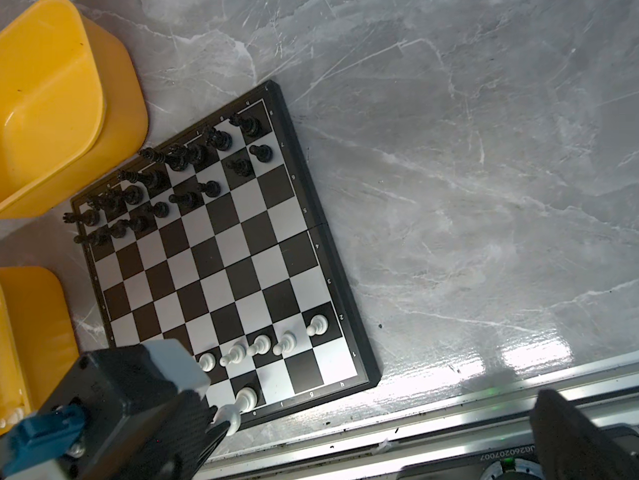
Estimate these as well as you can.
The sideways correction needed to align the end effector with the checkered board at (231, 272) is 5.1 in left.
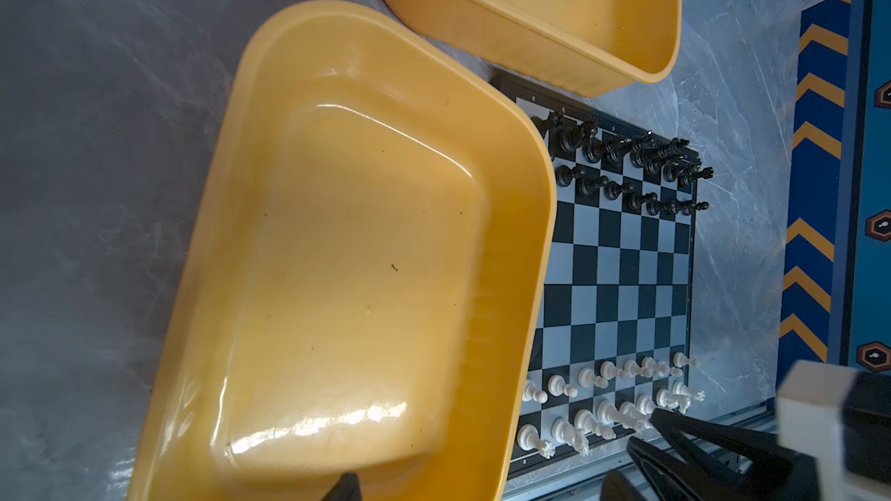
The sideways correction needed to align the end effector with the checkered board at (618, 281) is 5.2 in right.
